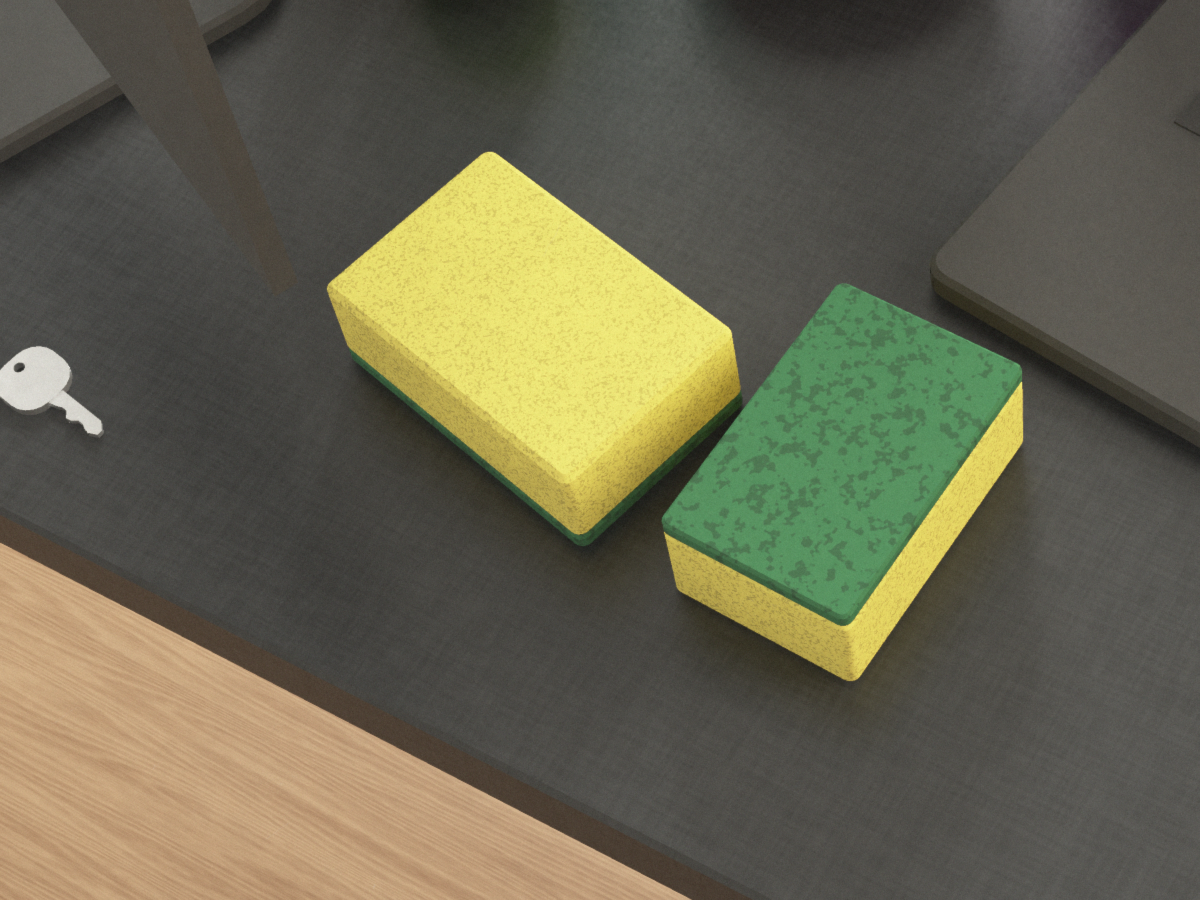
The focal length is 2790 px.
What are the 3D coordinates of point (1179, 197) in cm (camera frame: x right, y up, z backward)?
(18.2, 7.9, -87.7)

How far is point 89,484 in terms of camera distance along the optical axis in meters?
0.889

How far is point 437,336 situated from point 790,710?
15.8 cm

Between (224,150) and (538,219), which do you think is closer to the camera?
(224,150)

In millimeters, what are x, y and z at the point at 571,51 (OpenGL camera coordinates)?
(-10, 137, -959)

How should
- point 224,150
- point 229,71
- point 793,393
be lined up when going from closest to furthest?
1. point 224,150
2. point 793,393
3. point 229,71

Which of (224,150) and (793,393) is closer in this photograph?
(224,150)

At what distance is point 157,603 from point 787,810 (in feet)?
0.701

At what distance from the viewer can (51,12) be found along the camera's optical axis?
0.988 meters

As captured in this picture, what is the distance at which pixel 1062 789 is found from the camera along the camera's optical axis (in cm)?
78.8

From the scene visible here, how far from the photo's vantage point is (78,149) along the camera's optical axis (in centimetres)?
96.5

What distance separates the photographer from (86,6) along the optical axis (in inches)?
32.53

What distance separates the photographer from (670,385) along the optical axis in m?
0.832

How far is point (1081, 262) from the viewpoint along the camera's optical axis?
869 mm

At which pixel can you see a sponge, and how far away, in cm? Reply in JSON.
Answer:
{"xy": [845, 479], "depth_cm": 80.5}

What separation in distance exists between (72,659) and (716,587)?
3.201ft

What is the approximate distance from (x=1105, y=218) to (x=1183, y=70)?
0.064 meters

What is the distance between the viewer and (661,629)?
83.3 centimetres
